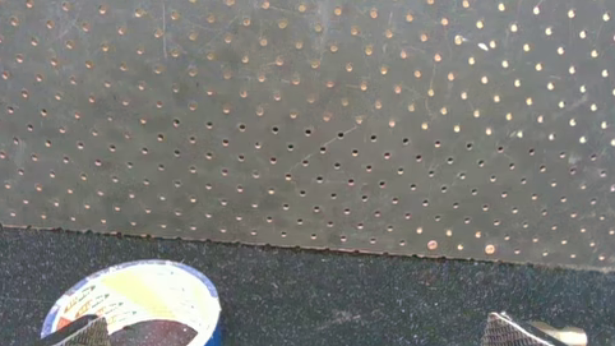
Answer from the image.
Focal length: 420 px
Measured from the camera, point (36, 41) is 0.305 m away.
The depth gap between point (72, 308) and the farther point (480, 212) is 0.128 m.
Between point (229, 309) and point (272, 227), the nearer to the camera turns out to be point (229, 309).
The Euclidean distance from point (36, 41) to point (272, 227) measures 0.229 m.
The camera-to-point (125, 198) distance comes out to 0.348 m.
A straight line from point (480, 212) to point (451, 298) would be 0.078 m long.
